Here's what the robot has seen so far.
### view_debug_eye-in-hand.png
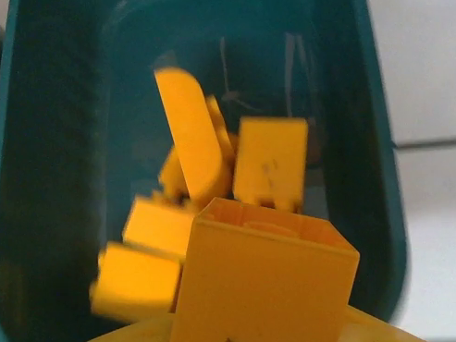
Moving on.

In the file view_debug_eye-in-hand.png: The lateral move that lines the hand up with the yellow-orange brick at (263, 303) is 0.3 centimetres to the right.
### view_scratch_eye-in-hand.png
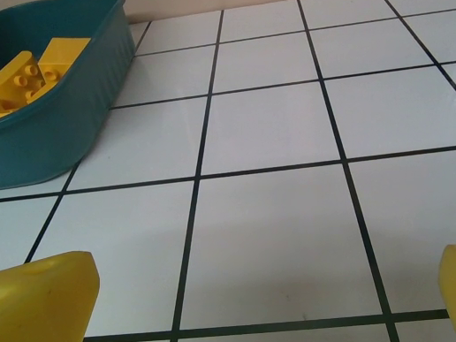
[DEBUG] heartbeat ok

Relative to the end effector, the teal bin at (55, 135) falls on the left.
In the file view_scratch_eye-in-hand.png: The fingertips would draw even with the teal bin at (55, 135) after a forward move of 14.8 centimetres.
